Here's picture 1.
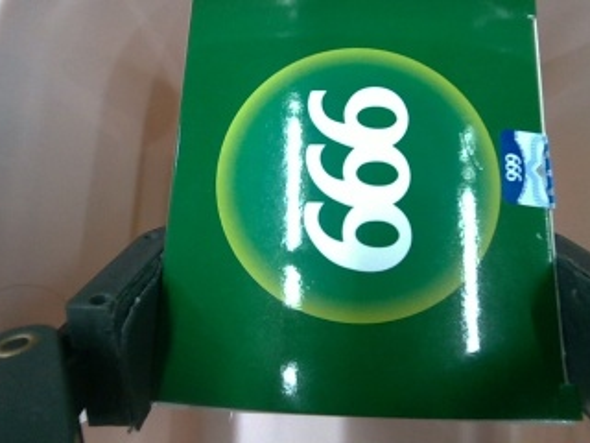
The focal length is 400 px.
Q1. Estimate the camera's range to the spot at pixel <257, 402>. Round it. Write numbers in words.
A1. Three inches

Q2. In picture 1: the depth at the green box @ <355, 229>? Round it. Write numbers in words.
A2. Three inches

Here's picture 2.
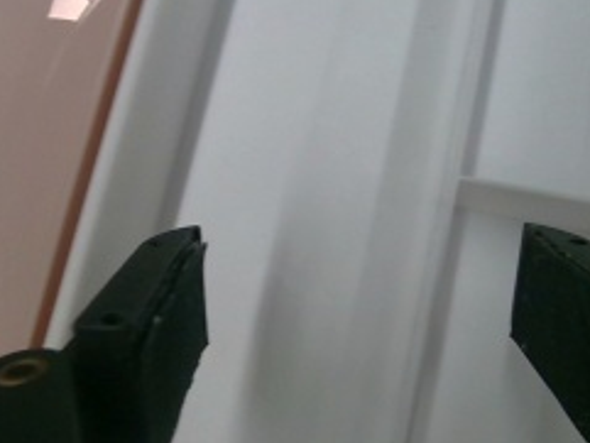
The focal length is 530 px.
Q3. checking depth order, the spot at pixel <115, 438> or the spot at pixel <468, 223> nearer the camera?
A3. The spot at pixel <115, 438>

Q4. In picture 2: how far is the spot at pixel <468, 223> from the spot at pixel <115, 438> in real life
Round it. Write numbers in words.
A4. Five inches

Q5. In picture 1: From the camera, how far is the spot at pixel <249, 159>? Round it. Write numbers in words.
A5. Three inches

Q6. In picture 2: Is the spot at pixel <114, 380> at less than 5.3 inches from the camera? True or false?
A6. True

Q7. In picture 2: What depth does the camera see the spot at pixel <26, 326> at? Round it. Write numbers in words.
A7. Six inches

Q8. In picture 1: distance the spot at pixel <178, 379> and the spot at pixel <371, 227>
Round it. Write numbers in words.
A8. Two inches

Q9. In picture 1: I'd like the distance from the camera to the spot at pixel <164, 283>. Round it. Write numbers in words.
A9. Three inches

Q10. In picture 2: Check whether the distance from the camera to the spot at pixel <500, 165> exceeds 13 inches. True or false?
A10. False

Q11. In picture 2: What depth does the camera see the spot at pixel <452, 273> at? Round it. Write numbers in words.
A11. Six inches

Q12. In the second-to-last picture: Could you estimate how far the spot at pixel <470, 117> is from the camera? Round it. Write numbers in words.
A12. Three inches

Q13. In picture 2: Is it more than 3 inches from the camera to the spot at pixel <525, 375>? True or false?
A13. True

